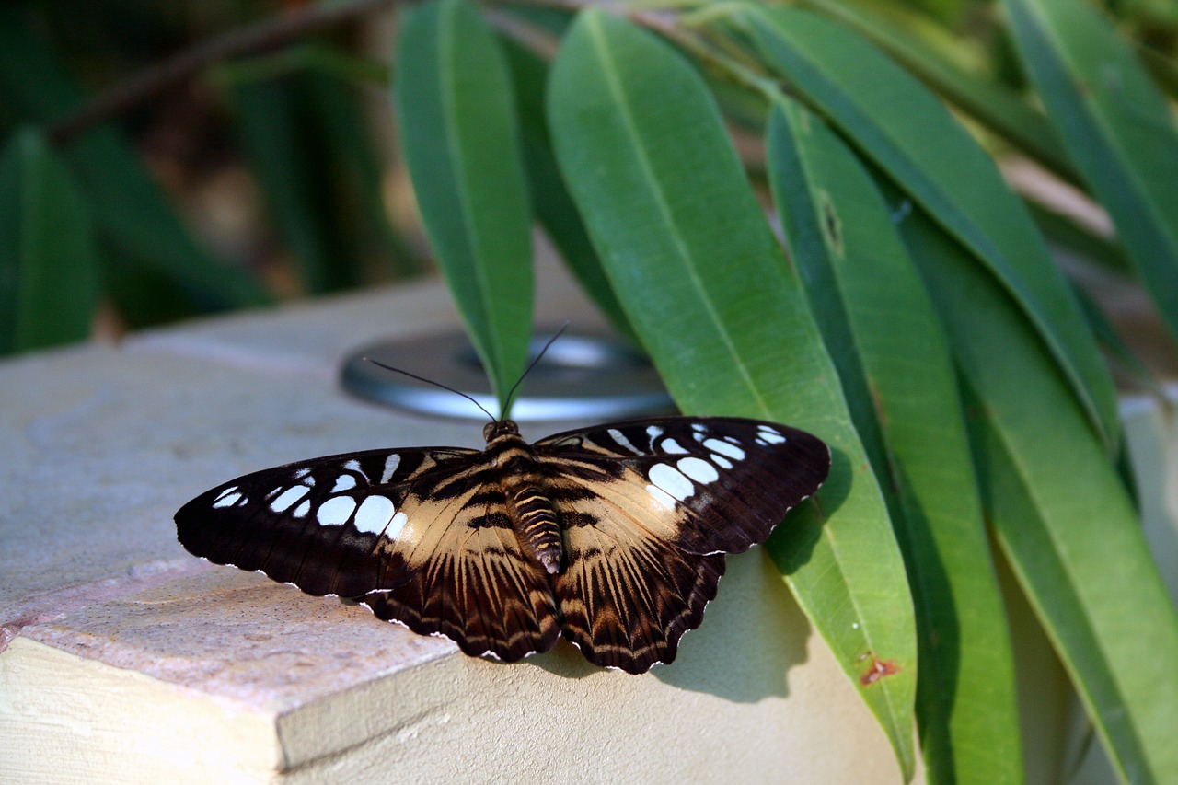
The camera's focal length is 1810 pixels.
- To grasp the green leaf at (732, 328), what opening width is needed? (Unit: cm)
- Close to 2.3 cm.
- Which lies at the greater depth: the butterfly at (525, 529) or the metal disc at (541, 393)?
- The metal disc is further.
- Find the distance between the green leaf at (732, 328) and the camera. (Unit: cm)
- About 25.6 cm from the camera.
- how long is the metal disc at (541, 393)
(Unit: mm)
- Estimated 59 mm.
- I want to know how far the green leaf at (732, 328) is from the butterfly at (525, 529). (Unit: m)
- Close to 0.047 m.
